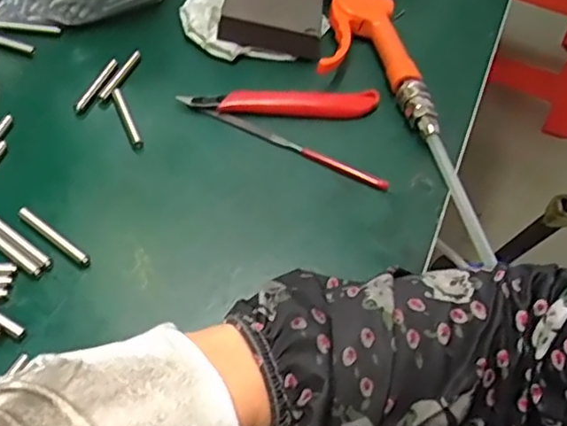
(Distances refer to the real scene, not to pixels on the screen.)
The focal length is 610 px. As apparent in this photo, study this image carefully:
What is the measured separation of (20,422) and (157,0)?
41.3 centimetres

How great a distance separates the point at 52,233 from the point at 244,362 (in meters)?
0.171

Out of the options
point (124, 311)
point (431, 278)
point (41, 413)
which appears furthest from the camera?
point (124, 311)

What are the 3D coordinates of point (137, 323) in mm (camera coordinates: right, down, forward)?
(-86, 65, 357)

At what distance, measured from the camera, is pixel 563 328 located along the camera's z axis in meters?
0.288

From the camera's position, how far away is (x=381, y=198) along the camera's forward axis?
0.426 m

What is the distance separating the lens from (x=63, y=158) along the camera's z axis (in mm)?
421

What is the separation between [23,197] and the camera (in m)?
0.388

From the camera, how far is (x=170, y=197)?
0.411 meters

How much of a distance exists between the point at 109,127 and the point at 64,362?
0.755 ft

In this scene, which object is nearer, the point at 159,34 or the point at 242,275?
the point at 242,275

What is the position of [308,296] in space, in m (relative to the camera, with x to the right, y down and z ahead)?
(0.012, 0.041, 0.304)

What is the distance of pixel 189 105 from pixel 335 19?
0.514 feet

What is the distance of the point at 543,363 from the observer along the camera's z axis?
289 millimetres

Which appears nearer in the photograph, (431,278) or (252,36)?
(431,278)

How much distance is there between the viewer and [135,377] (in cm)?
25.0

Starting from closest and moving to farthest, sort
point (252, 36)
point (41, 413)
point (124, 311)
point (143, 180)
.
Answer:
point (41, 413) < point (124, 311) < point (143, 180) < point (252, 36)

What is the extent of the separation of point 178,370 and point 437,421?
0.418ft

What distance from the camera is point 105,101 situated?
1.495 feet

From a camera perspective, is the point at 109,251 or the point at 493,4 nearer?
the point at 109,251

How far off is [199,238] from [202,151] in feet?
0.256

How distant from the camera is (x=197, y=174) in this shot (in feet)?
1.411

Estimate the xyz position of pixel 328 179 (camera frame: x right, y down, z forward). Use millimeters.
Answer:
(32, -24, 433)
